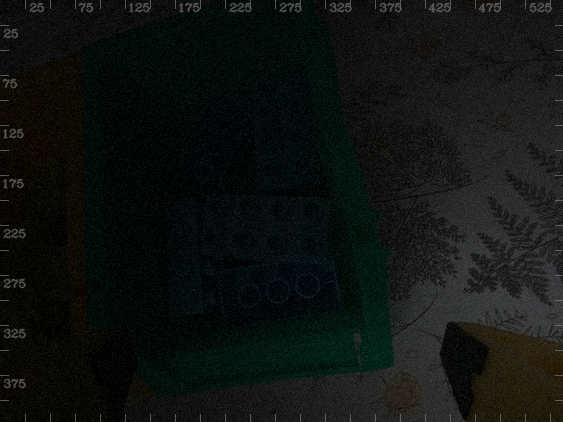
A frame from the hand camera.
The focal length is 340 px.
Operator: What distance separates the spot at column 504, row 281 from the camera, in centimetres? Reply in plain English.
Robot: It's 17.9 cm away.
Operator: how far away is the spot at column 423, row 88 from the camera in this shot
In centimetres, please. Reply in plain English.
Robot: About 21.0 cm from the camera.
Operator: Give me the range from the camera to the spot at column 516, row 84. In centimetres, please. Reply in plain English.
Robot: Approximately 19.7 cm.
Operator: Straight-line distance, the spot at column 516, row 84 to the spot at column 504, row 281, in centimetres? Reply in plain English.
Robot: Approximately 11.4 cm.
